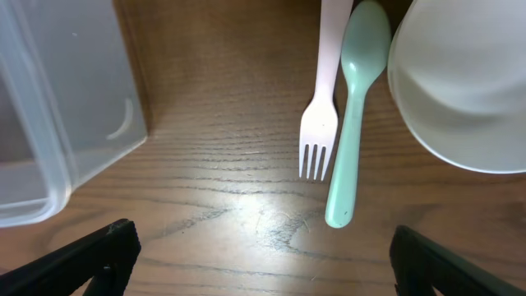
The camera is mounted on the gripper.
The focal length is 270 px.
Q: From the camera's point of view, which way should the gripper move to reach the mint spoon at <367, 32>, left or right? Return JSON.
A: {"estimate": "right"}
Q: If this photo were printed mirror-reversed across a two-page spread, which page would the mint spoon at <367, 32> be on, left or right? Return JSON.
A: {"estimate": "left"}
